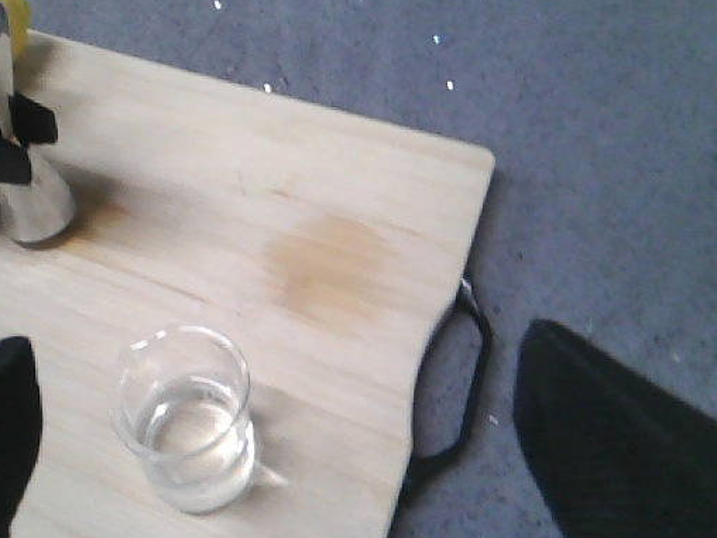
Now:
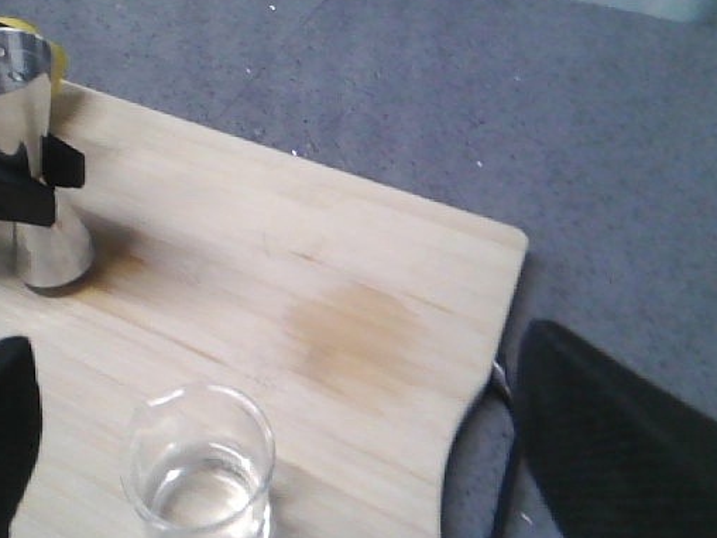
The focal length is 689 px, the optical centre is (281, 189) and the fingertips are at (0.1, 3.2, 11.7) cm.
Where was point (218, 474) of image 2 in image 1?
[204, 402]
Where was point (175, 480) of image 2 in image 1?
[165, 412]
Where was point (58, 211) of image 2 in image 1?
[34, 168]
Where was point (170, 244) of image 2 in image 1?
[148, 190]
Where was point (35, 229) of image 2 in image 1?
[15, 187]
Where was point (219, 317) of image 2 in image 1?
[200, 257]
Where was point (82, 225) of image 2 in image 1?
[61, 178]
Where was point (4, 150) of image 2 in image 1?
out of view
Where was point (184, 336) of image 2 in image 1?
[167, 278]
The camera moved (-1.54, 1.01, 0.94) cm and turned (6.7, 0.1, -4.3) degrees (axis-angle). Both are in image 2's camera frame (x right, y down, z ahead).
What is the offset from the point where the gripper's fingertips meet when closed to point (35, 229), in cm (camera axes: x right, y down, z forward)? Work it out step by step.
Match in image 1: (15, 187)
Lens distortion: small
Without the rotation = (15, 187) rotated by (-6.7, -0.1, 4.3) degrees = (10, 248)
Disparity in x = 10 - 35 = -25 px
Pixels from centre = 10 - 281 = -271 px
Depth = (focal length * move right - pixels from centre * move ahead) / disparity = (689 * (-1.54) - (-271) * 0.94) / (-25) = (-1061.06 - (-254.74)) / (-25) = -806.32 / (-25) = 32.3 cm
Right of the camera = (x - centre x) * depth / focal length = (35 - 281) * 32.3 / 689 = -11.5 cm
Down from the camera = (y - centre y) * depth / focal length = (229 - 189) * 32.3 / 689 = 1.9 cm
From the fingertips = (right, down, depth) - fingertips = (-11.5, 1.9, 32.3) - (0.1, 3.2, 11.7) = (-11.6, -1.3, 20.6) cm
Is that point where the fingertips would close? no
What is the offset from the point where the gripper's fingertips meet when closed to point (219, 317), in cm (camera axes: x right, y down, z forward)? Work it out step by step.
Match in image 1: (200, 257)
Lens distortion: small
Without the rotation = (200, 257) rotated by (-6.7, -0.1, 4.3) degrees = (189, 333)
Disparity in x = 189 - 219 = -30 px
Pixels from centre = 189 - 281 = -92 px
Depth = (focal length * move right - pixels from centre * move ahead) / disparity = (689 * (-1.54) - (-92) * 0.94) / (-30) = (-1061.06 - (-86.48)) / (-30) = -974.58 / (-30) = 32.5 cm
Right of the camera = (x - centre x) * depth / focal length = (219 - 281) * 32.5 / 689 = -2.9 cm
Down from the camera = (y - centre y) * depth / focal length = (317 - 189) * 32.5 / 689 = 6.0 cm
From the fingertips = (right, down, depth) - fingertips = (-2.9, 6.0, 32.5) - (0.1, 3.2, 11.7) = (-3.0, 2.8, 20.8) cm
Is that point where the fingertips would close? no
